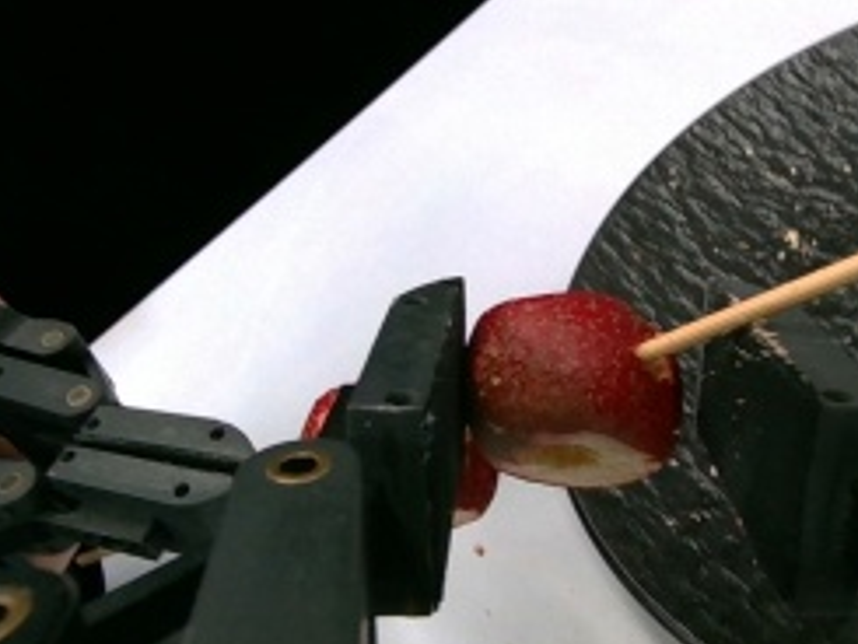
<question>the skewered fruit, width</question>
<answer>26 mm</answer>
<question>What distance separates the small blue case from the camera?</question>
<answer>small blue case not found</answer>
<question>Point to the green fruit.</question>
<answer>not in frame</answer>
